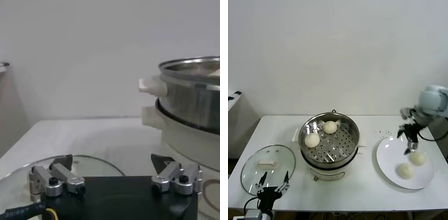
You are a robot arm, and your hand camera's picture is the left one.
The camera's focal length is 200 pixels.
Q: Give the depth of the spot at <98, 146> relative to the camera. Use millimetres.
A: About 536 millimetres.
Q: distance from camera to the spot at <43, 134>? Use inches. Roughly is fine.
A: It's about 25 inches away.
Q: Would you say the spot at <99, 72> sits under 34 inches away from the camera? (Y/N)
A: Y
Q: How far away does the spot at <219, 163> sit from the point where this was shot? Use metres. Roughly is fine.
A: About 0.27 metres from the camera.
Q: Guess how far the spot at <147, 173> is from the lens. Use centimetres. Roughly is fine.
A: Around 42 centimetres.
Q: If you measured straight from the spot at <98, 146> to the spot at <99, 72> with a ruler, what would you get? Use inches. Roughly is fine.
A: Looks like 11 inches.
